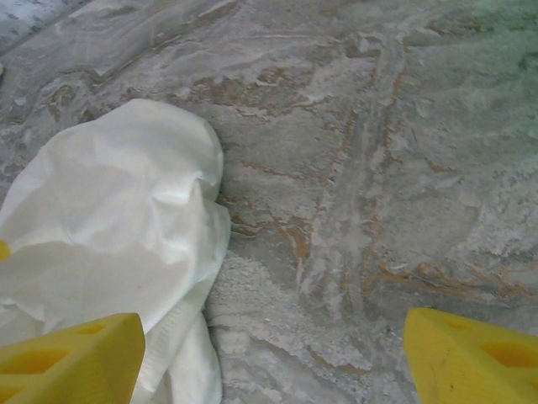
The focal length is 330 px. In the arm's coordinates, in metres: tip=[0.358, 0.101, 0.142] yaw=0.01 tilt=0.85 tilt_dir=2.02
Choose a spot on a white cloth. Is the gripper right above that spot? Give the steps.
White cloth: at (114, 226)
Spot straight below the gripper: (362, 313)
Offset right in the picture: about -0.167 m
Offset up in the picture: about 0.065 m
Picture right, in the arm's axes = (cos(yaw), sin(yaw)) = (cos(0.01), sin(0.01)) = (1.000, 0.010)
Picture up, in the arm's axes = (-sin(yaw), cos(yaw)) = (-0.010, 1.000)
Move = offset right * picture right + offset up * picture up = -0.167 * (1.000, 0.010) + 0.065 * (-0.010, 1.000) = (-0.168, 0.063) m
Target = tip + move = (0.358, 0.101) + (-0.168, 0.063) = (0.190, 0.164) m
Length of the move = sqrt((-0.168)^2 + 0.063^2) = 0.179 m
Lined up (within 0.02 m)? 0.179 >= 0.02, so no
